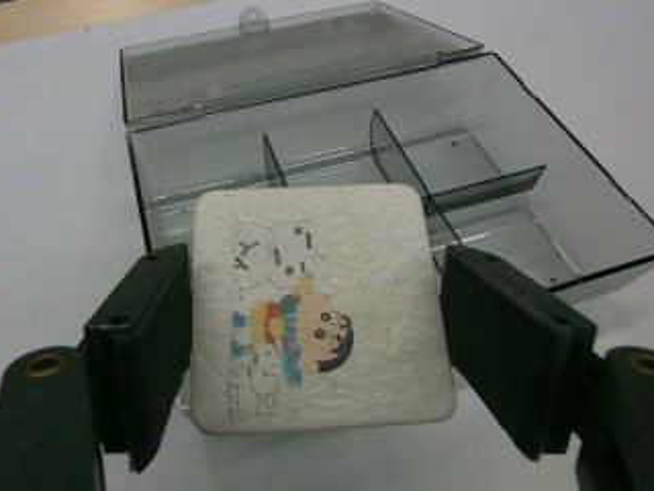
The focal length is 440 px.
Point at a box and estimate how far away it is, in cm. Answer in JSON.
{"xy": [342, 97], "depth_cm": 21.4}
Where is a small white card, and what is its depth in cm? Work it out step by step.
Location: (319, 354)
Opposite edges: (194, 313), (437, 302)
Span in pixels = √((437 - 194)² + (313 - 302)²) = 243 px
True span ≈ 5.0 cm
Distance from the camera = focal length × true span / span in pixels = 440 × 5.0 / 243 = 9.1 cm
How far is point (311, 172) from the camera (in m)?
0.233
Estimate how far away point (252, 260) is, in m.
0.092
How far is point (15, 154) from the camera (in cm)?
24.4
